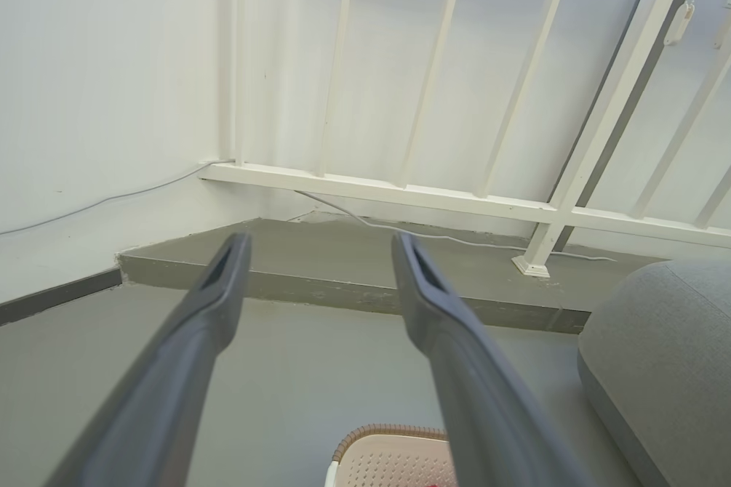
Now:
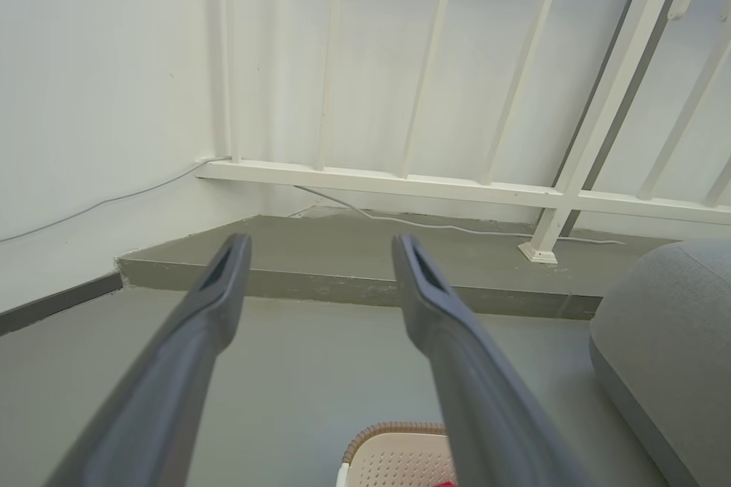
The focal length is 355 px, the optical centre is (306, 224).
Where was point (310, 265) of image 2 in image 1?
[307, 269]
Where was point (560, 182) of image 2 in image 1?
[554, 198]
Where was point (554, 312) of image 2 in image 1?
[544, 325]
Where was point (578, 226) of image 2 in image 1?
[571, 242]
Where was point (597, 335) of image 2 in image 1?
[585, 349]
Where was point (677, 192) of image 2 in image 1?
[669, 213]
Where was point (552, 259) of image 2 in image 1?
[544, 273]
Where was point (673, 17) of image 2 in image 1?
[669, 42]
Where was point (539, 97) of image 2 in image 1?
[537, 114]
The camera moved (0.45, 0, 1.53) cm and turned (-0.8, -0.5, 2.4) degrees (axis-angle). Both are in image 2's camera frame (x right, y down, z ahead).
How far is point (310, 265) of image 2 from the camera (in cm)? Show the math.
Same point in image 1: (307, 269)
Lens distortion: small
Without the rotation = (307, 269) rotated by (0.8, 0.5, -2.4) degrees = (312, 264)
Parallax in x = 312 - 310 = 2 px, too small to triangulate
Depth ≈ 80.0 cm
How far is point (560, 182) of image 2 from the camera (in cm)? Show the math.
Same point in image 1: (554, 198)
Lens distortion: small
Without the rotation = (554, 198) rotated by (0.8, 0.5, -2.4) degrees = (558, 182)
Parallax in x = 558 - 560 = -2 px, too small to triangulate
Depth ≈ 81.7 cm
